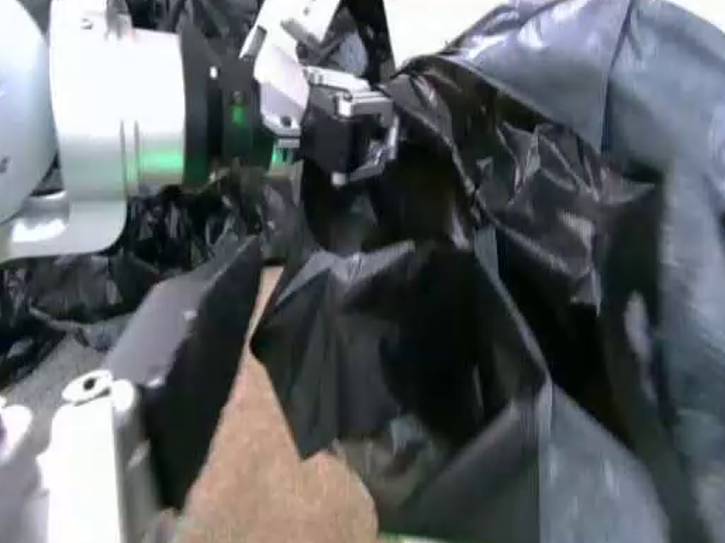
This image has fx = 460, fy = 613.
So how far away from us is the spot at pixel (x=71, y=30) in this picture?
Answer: The camera sees the spot at pixel (x=71, y=30) at a depth of 21.6 centimetres.
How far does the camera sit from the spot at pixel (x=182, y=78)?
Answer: The spot at pixel (x=182, y=78) is at a depth of 23.6 centimetres.
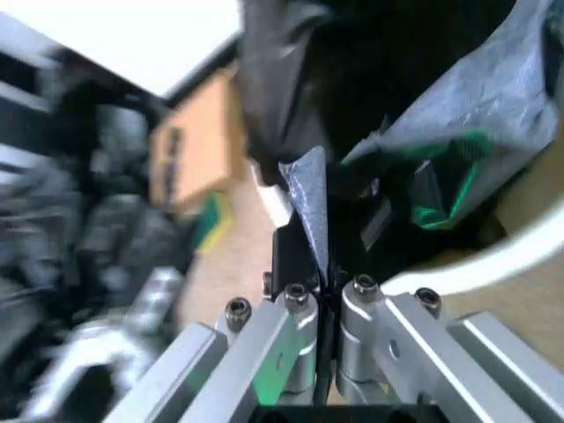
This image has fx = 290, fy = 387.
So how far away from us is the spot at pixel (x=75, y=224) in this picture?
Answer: The camera sees the spot at pixel (x=75, y=224) at a depth of 77.1 centimetres.
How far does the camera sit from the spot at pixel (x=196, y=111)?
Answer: The spot at pixel (x=196, y=111) is at a depth of 71.5 centimetres.
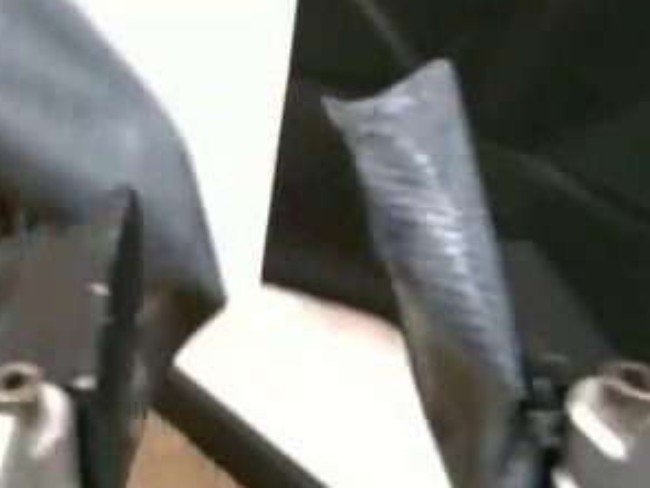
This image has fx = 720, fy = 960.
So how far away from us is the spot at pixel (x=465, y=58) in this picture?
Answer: The camera sees the spot at pixel (x=465, y=58) at a depth of 36.5 centimetres.
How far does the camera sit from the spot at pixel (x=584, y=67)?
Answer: The spot at pixel (x=584, y=67) is at a depth of 34.3 centimetres.
